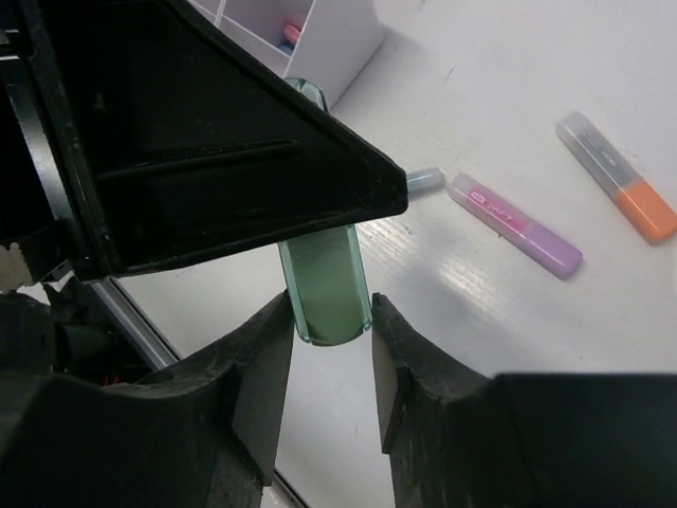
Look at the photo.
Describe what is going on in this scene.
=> A black gripper is over a white tabletop with a green item between its fingertips. Several chunky markers lie on the table, and part of a pale compartmented organizer shows near the top.
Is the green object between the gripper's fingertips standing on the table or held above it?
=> It appears to be held above the table between the fingertips.
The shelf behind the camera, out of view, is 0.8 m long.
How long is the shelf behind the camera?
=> 0.8 m
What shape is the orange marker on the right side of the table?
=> It is a long, flattened bar with rounded corners.
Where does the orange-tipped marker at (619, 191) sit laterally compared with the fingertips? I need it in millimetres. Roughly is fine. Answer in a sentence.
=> With respect to the gripper tips, the lateral displacement of the orange-tipped marker at (619, 191) is 208 millimeters to the right.
